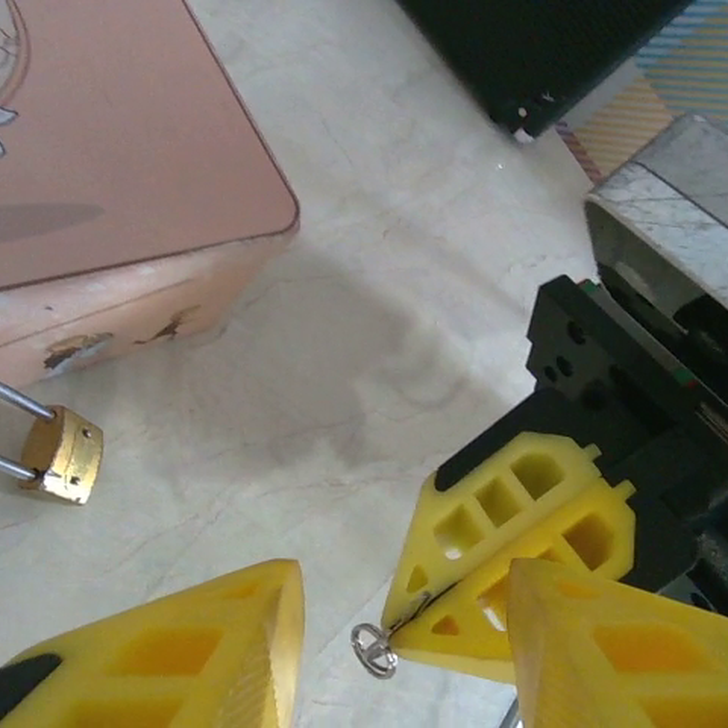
need to line the fingers up with the pink tin box at column 90, row 197, which way, left or right? left
How far must you still advance to be level with the pink tin box at column 90, row 197? (Unit: millimetres) Number only. 114
how far in front of the tool tip is the small brass padlock at column 62, row 452, along the approach
(Unit: millimetres) Number only. 101
In the wrist camera image, does the gripper need to move up or down to point straight at the pink tin box at column 90, row 197? up
On which side, left or right, of the fingers is the small brass padlock at column 62, row 452? left
